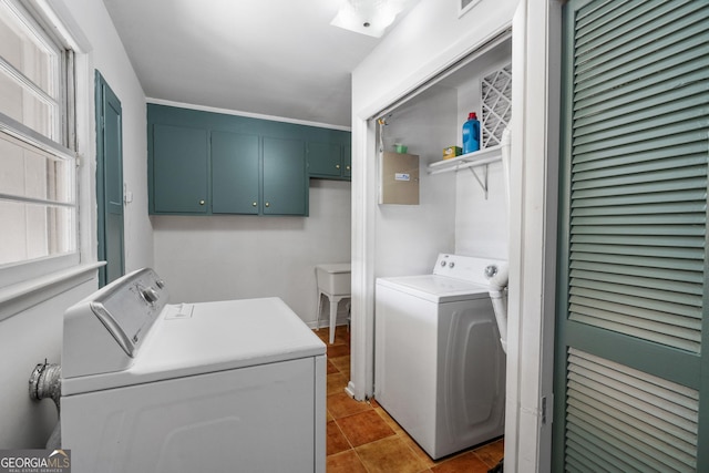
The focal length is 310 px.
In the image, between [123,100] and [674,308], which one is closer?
[674,308]

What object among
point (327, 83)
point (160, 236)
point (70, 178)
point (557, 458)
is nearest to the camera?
point (557, 458)

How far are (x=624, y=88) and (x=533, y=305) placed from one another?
639 mm

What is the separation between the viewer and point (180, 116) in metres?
2.92

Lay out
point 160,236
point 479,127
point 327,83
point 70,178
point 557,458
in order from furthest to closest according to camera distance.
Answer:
1. point 160,236
2. point 327,83
3. point 479,127
4. point 70,178
5. point 557,458

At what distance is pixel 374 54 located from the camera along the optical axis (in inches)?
80.0

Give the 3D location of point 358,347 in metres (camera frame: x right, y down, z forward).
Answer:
(0.03, 0.81, 2.26)

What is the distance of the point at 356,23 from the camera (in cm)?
158

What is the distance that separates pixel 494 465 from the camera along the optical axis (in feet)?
5.33

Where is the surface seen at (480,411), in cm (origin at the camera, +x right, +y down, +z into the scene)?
(72, 100, 176)

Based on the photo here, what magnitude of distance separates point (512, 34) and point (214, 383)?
1441 mm

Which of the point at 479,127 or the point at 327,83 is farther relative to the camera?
the point at 327,83

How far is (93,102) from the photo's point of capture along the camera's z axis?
4.67 ft

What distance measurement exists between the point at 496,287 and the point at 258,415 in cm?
106

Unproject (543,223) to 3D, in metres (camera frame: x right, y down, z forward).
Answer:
(0.58, -0.04, 0.95)

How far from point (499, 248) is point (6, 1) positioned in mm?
2437

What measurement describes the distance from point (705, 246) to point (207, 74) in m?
2.84

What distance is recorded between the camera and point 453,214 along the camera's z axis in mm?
2389

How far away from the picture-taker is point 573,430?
916 mm

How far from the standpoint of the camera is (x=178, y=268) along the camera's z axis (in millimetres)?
3180

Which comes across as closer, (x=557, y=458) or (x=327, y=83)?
(x=557, y=458)

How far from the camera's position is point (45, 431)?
1049mm

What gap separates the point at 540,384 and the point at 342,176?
9.65 ft
